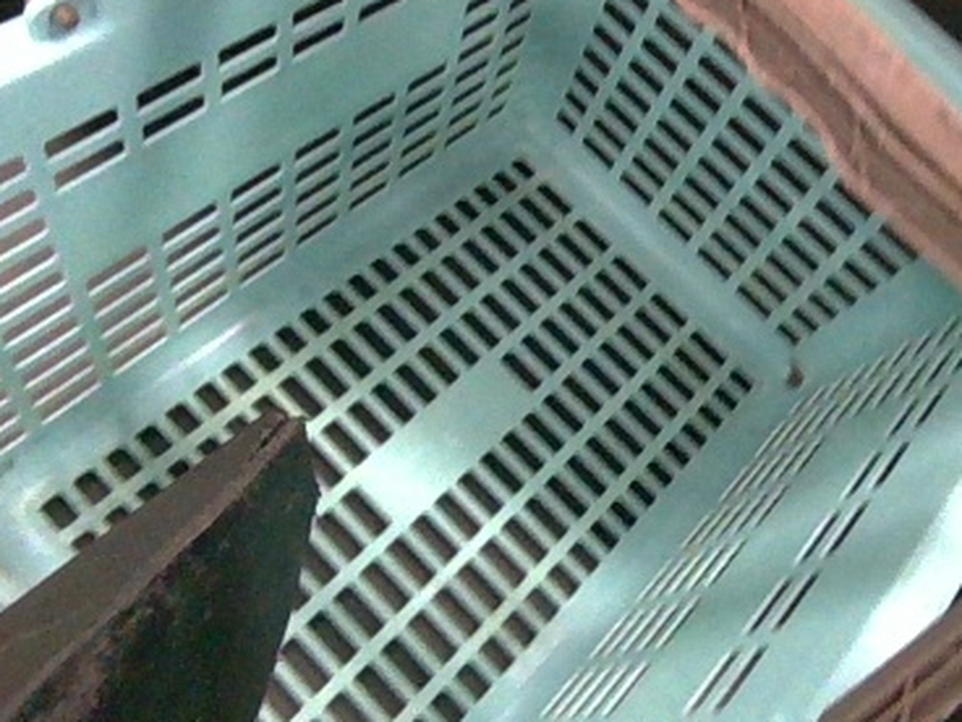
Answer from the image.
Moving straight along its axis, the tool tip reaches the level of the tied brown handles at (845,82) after 114 mm.
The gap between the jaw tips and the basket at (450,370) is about 390 mm.
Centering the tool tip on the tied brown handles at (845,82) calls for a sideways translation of 33 mm to the right.
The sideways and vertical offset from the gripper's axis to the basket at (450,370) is 92 mm to the left and 228 mm down.
